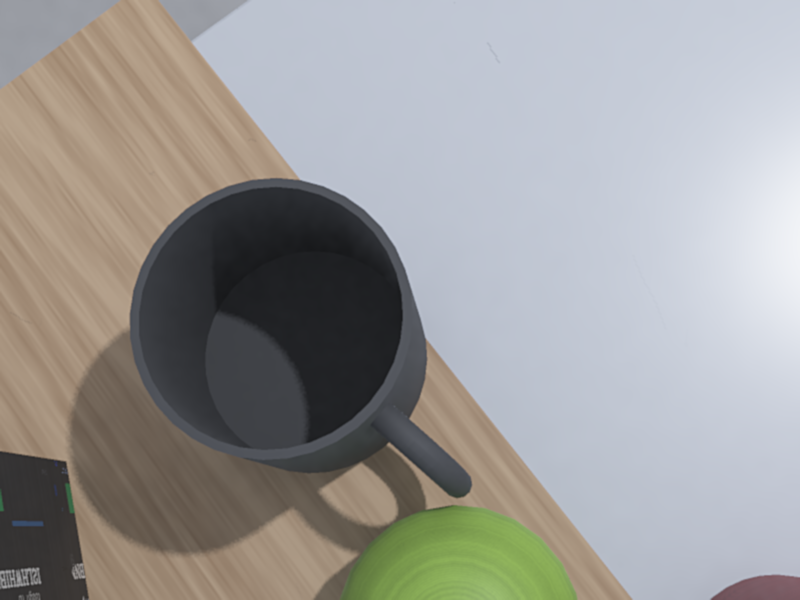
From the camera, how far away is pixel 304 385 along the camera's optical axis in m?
0.45

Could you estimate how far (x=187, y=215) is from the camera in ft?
1.23

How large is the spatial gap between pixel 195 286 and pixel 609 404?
0.16 meters

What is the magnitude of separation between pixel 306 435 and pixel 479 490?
69 millimetres

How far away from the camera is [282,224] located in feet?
1.38

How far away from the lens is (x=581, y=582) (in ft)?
1.43

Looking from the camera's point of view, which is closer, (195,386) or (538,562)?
(538,562)

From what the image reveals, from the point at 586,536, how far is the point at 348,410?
102 millimetres

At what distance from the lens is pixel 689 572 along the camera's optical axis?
43.5cm

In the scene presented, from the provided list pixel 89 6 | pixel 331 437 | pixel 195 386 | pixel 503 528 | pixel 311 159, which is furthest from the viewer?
pixel 89 6

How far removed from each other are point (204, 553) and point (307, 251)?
0.405 ft

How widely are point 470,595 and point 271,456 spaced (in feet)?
0.25

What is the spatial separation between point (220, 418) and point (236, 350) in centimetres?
2.8

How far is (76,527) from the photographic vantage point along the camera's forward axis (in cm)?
45.2

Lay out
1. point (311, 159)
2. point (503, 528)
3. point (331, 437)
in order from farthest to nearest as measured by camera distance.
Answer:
point (311, 159) → point (503, 528) → point (331, 437)

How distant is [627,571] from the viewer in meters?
0.44

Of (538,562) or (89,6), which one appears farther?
(89,6)

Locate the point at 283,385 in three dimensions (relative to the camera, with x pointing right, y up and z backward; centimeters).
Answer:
(-4.5, -3.3, -45.4)

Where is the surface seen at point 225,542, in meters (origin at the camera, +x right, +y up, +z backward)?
(-0.067, -0.093, -0.448)

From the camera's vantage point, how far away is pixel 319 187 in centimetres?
37.4

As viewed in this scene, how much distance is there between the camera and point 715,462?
0.44m

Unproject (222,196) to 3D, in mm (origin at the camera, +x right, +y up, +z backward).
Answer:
(-57, 33, -376)

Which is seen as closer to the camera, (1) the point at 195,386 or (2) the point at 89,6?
(1) the point at 195,386
